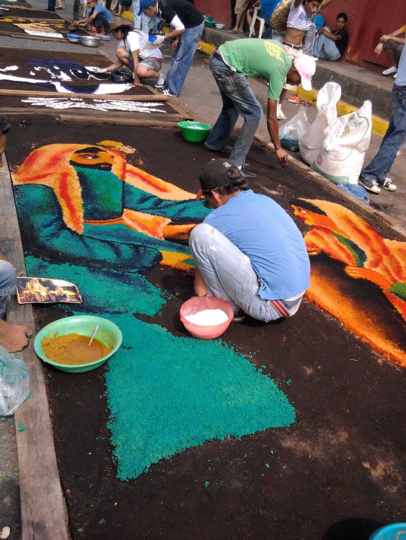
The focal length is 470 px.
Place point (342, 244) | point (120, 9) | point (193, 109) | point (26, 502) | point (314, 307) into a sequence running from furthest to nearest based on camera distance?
point (120, 9)
point (193, 109)
point (342, 244)
point (314, 307)
point (26, 502)

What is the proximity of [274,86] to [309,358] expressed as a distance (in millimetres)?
3083

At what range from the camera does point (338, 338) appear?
3311mm

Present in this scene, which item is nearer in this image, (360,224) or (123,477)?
(123,477)

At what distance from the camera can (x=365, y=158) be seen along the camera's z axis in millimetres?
7117

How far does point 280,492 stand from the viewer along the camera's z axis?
2.24 m

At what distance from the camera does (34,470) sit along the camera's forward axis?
2.10 meters

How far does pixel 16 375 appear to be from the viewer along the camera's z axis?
2.41 m

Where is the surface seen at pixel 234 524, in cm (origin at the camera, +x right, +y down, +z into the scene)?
(14, 114, 208)

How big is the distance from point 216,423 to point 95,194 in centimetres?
286

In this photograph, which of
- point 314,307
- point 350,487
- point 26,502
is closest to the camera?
point 26,502

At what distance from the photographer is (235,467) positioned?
231cm

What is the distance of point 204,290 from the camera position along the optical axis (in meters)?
3.19

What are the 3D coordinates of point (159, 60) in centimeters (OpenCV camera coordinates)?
(-82, -392, 870)

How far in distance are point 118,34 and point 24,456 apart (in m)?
7.92

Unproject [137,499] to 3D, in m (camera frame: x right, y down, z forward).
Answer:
(-0.30, 1.04, 2.11)

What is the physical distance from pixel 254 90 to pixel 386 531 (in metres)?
9.74

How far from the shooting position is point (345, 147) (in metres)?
5.54

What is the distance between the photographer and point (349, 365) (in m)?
3.08

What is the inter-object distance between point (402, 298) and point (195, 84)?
7.65m

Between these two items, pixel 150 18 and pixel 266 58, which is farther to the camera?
pixel 150 18

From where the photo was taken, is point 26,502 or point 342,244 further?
point 342,244

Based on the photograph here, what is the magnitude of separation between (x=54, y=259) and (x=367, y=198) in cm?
379
